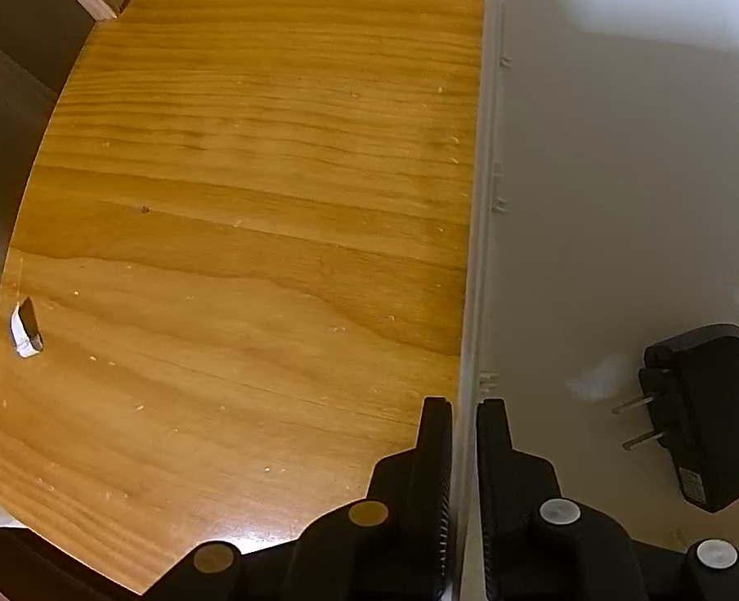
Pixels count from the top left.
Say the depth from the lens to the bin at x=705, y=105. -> 15.8 centimetres from the camera.
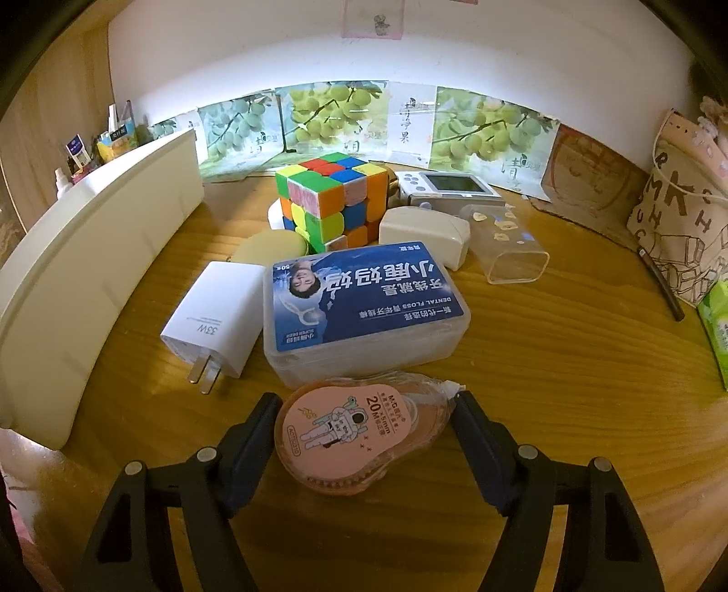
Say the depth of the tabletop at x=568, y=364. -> 13.9 centimetres from the camera.
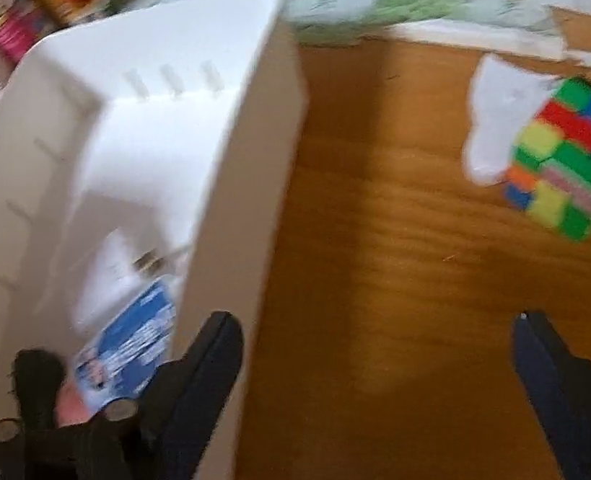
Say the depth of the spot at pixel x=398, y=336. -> 22.5 centimetres from the camera.
